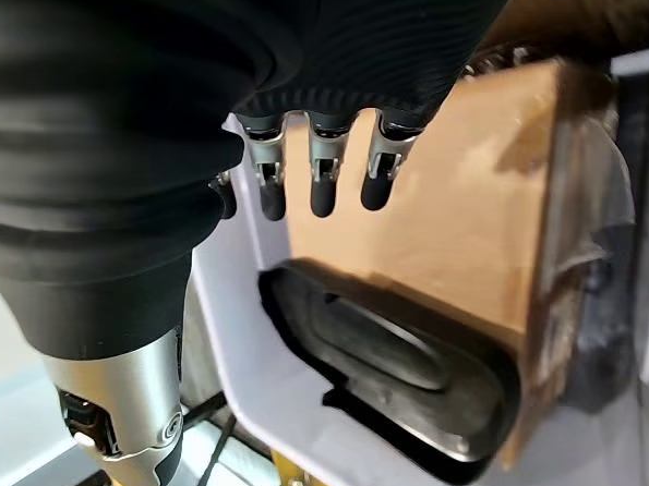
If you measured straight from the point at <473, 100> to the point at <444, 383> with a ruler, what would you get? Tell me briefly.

Around 22.9 centimeters.

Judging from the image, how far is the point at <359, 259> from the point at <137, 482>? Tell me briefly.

The distance is about 28.7 centimeters.

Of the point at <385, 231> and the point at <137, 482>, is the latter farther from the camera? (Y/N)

N

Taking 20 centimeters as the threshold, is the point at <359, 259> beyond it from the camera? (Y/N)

Y

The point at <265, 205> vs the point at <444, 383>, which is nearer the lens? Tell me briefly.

The point at <265, 205> is closer to the camera.

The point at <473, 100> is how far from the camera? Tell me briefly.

Roughly 24.6 centimeters.

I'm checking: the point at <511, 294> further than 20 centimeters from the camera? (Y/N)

Y

